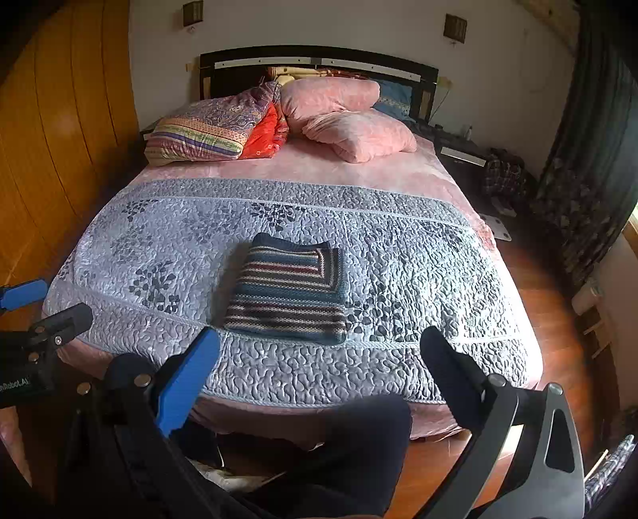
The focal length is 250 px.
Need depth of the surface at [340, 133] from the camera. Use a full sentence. Relative to the camera, the surface at [340, 133] sits at a depth of 1.01 m.
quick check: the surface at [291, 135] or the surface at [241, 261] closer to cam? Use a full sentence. Between the surface at [291, 135] and the surface at [241, 261], the one closer to the camera is the surface at [241, 261].
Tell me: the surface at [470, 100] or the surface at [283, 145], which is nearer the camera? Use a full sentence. Looking at the surface at [470, 100] and the surface at [283, 145], what sits nearer the lens is the surface at [283, 145].
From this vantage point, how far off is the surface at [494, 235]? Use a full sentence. Along the camera's viewing axis, the surface at [494, 235] is 1.57 m out.
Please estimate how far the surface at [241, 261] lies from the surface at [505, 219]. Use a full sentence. A straight line from the surface at [241, 261] to the surface at [505, 219] would be 2.24 m long.
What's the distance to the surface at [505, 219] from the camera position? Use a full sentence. From the viewpoint of this photo, the surface at [505, 219] is 1.75 m away.
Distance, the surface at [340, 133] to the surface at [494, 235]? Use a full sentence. The surface at [340, 133] and the surface at [494, 235] sit about 1.45 m from each other.
